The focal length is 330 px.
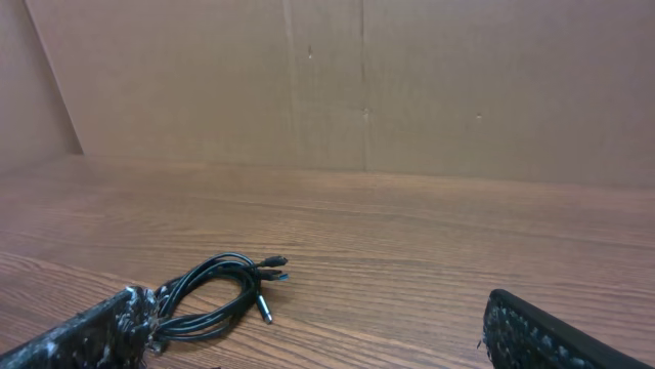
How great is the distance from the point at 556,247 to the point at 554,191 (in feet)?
0.544

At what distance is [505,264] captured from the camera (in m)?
0.379

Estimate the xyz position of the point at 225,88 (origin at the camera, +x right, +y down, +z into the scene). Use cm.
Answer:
(-20.7, -19.8, 69.5)

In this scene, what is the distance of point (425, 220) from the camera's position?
47.9 centimetres

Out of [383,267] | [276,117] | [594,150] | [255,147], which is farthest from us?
[255,147]

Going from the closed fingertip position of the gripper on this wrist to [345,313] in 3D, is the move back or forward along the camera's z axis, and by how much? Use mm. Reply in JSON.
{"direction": "forward", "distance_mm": 241}

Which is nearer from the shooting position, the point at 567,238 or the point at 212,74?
the point at 567,238

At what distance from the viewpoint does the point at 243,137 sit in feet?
2.389

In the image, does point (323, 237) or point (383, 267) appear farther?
point (323, 237)

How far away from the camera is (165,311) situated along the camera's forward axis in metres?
0.346

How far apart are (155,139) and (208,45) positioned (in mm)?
292

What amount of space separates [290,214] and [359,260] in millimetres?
161

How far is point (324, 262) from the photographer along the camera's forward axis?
1.345 ft

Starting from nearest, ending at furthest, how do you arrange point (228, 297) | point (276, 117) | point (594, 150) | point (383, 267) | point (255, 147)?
point (228, 297)
point (383, 267)
point (594, 150)
point (276, 117)
point (255, 147)

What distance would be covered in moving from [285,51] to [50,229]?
1.663ft

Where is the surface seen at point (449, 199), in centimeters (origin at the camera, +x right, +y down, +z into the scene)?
(20.0, 2.6, 53.0)

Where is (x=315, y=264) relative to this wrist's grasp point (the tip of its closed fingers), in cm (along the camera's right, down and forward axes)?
(-1.1, 6.6, 31.5)

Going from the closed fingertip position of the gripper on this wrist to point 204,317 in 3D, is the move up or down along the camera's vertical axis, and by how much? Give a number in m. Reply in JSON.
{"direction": "down", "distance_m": 0.089}

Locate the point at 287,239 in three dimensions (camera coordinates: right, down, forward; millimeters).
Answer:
(-52, 79, 464)

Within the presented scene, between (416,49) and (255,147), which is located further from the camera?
(255,147)

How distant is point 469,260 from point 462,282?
4.1 cm

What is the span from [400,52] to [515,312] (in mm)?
542

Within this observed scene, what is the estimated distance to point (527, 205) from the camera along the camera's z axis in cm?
49.1

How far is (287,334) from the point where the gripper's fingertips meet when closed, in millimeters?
251

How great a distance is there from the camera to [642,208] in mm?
460

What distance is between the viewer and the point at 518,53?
0.498m

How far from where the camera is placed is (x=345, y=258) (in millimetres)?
415
